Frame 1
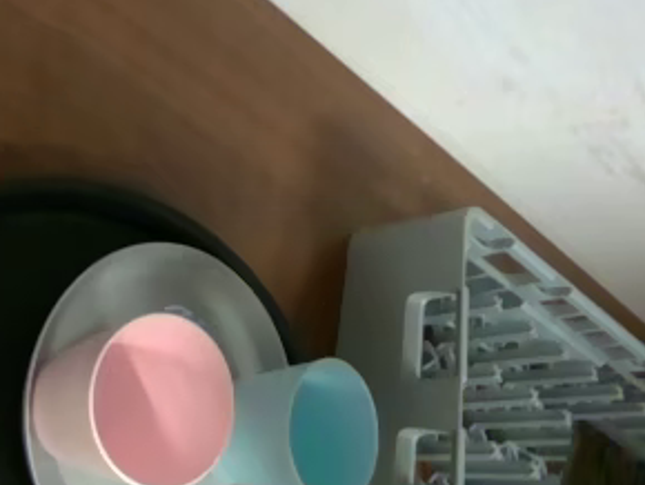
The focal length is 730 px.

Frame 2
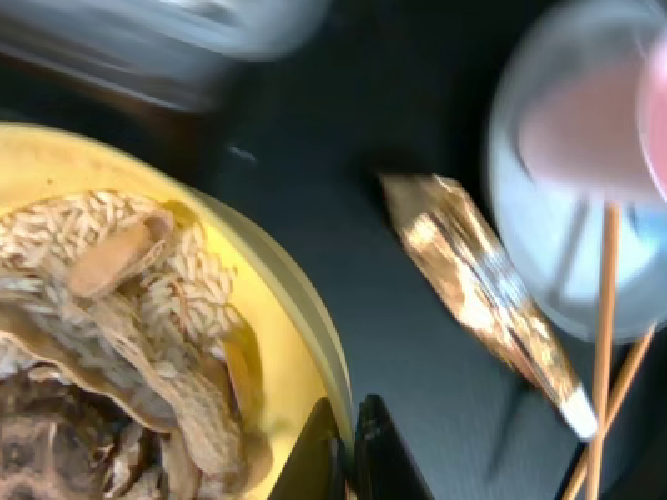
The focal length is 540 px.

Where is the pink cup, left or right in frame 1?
Left.
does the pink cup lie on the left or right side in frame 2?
Right.
